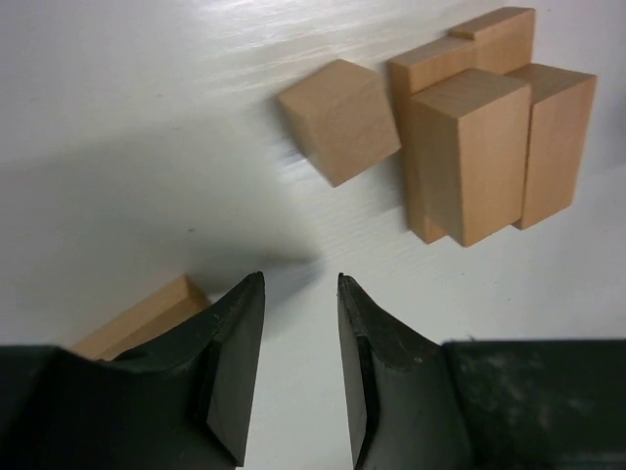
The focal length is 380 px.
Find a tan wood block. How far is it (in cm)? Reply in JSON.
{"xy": [470, 117], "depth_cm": 10.5}
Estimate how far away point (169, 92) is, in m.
0.106
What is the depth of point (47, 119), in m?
0.099
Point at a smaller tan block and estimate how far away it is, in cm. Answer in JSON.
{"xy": [503, 33], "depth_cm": 12.4}
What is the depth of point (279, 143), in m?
0.127
